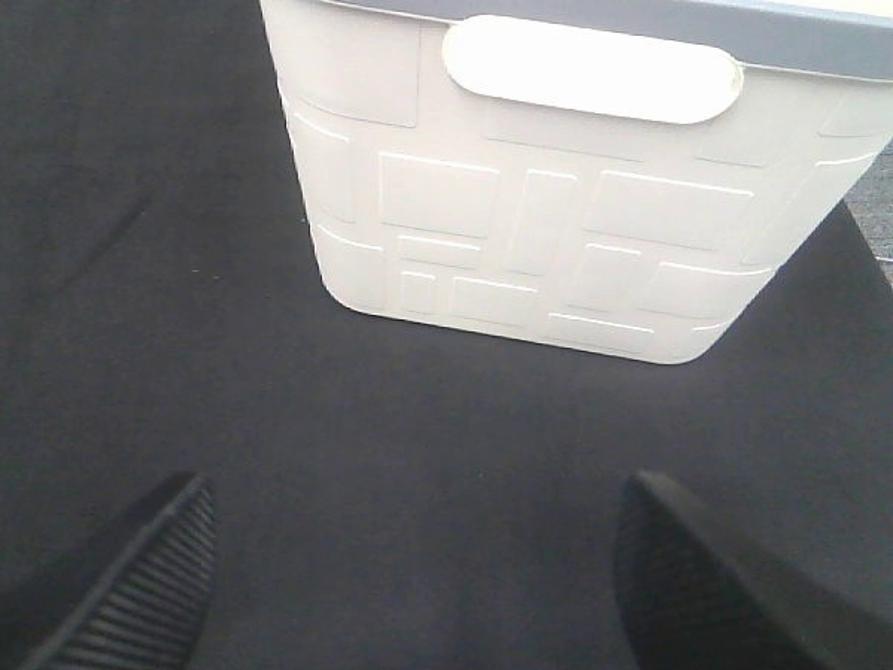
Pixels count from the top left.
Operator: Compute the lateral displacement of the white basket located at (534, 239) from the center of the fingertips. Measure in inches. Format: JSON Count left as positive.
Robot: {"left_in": -2.1}
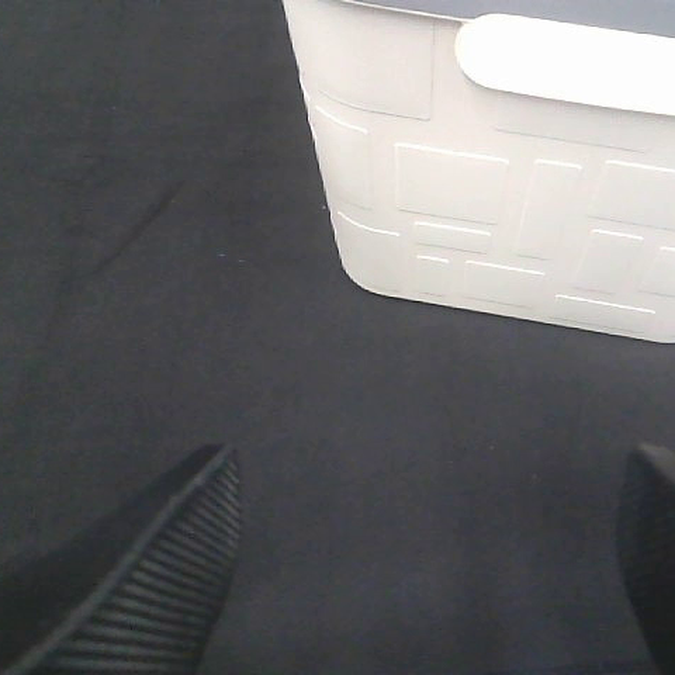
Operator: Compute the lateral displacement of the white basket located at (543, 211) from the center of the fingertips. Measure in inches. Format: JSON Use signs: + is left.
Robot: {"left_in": -2.1}
